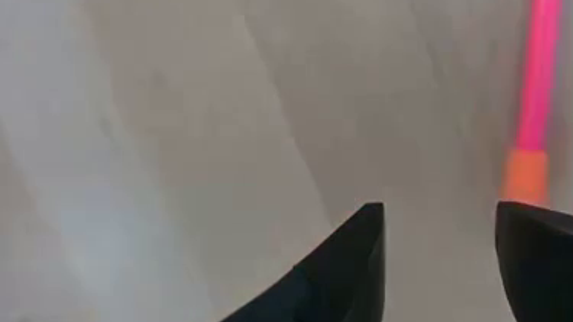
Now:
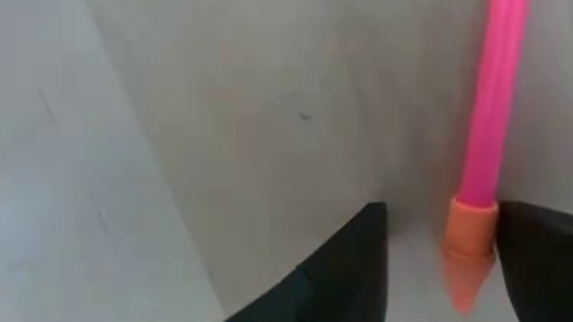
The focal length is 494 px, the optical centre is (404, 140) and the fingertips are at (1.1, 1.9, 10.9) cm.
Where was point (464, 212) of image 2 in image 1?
[520, 160]
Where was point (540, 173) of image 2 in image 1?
out of view
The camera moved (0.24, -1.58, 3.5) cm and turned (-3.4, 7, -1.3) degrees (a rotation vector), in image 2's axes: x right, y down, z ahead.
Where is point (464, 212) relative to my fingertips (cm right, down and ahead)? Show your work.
Same point in image 1: (520, 160)
Lens distortion: small
Corrected for the turn = (520, 160) rotated by (3.4, -7, 1.3) degrees = (458, 132)
Parallax in y = 132 − 212 = -80 px
Pixels from centre = 132 − 140 = -8 px
Depth = (focal length × move down − pixels from centre × move ahead) / parallax = (494 × (-1.58) − (-8) × 3.5) / (-80) = (-780.52 − (-28)) / (-80) = -752.52 / (-80) = 9.4 cm
Right of the camera = (x − centre x) × depth / focal length = (464 − 404) × 9.4 / 494 = 1.1 cm
Down from the camera = (y − centre y) × depth / focal length = (212 − 140) × 9.4 / 494 = 1.4 cm
From the fingertips = (right, down, depth) − fingertips = (1.1, 1.4, 9.4) − (1.1, 1.9, 10.9) = (0.0, -0.5, -1.5) cm
Would the fingertips close on that exact spot? yes
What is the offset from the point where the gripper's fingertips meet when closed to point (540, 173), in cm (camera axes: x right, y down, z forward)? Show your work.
Same point in image 1: out of view, so can't triangulate
Estimated depth ≈ 10.2 cm
Right of the camera = (x − centre x) × depth / focal length = (540 − 404) × 10.2 / 494 = 2.8 cm
Down from the camera = (y − centre y) × depth / focal length = (173 − 140) × 10.2 / 494 = 0.7 cm
From the fingertips = (right, down, depth) − fingertips = (2.8, 0.7, 10.2) − (1.1, 1.9, 10.9) = (1.7, -1.2, -0.7) cm
Would the fingertips close on that exact spot? maybe
